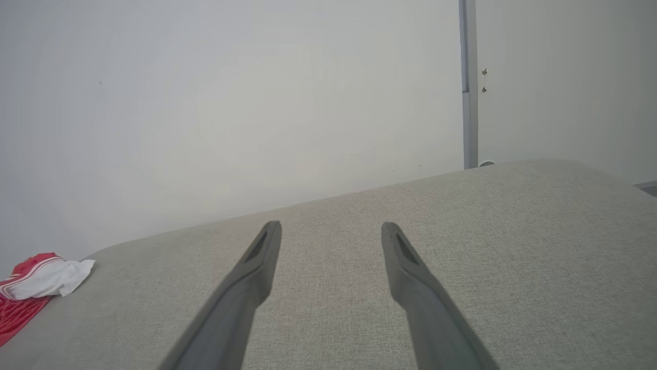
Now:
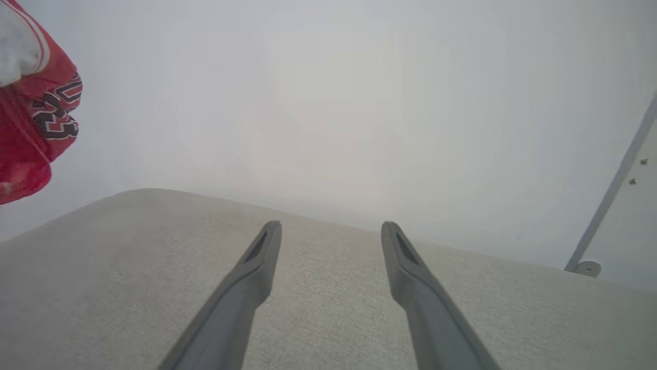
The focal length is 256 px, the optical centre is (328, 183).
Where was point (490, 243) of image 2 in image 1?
[404, 176]
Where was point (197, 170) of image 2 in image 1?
[142, 218]
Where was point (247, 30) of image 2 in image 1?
[139, 77]
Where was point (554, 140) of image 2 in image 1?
[409, 80]
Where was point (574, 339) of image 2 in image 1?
[446, 207]
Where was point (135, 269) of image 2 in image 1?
[109, 304]
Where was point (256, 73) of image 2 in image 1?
[162, 110]
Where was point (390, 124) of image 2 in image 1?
[289, 112]
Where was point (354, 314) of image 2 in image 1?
[293, 255]
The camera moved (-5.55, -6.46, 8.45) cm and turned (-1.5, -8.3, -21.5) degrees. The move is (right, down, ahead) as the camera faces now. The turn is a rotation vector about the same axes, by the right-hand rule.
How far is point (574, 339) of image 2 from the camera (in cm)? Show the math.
Match in image 1: (446, 207)
Lens distortion: too large to triangulate
Depth by eye ≈ 24.1 cm
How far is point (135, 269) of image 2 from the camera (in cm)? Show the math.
Match in image 1: (109, 304)
Lens distortion: too large to triangulate
Depth by eye ≈ 32.7 cm
